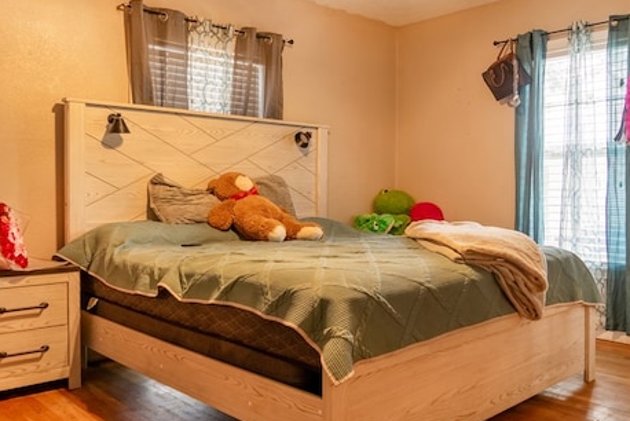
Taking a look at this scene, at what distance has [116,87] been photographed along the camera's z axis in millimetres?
3323

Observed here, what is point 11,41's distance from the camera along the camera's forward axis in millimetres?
2934

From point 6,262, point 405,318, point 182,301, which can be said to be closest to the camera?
point 405,318

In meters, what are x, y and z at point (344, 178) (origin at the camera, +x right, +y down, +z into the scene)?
(0.24, -0.26, 4.64)

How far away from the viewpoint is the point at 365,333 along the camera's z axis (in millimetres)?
1655

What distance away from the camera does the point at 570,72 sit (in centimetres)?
386

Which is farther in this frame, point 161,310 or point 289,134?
point 289,134

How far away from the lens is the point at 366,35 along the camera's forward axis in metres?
4.75

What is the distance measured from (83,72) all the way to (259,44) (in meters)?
1.24

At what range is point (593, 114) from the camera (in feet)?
12.4

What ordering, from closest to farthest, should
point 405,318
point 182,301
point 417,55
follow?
point 405,318, point 182,301, point 417,55

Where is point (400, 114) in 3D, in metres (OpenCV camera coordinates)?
(0.75, -0.83, 4.99)

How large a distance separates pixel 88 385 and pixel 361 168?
2.72m

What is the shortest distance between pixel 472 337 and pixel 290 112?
2549 millimetres

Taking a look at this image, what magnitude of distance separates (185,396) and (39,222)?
1.24 m

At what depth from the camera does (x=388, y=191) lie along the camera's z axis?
188 inches

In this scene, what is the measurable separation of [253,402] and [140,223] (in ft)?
4.74

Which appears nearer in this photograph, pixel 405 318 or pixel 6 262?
pixel 405 318

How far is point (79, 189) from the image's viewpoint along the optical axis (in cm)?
304

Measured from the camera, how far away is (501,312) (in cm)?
224

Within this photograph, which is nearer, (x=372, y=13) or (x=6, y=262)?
(x=6, y=262)

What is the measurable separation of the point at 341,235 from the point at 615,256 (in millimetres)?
1753

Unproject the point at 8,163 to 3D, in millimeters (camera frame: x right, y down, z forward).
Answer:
(-1567, -243, 2937)
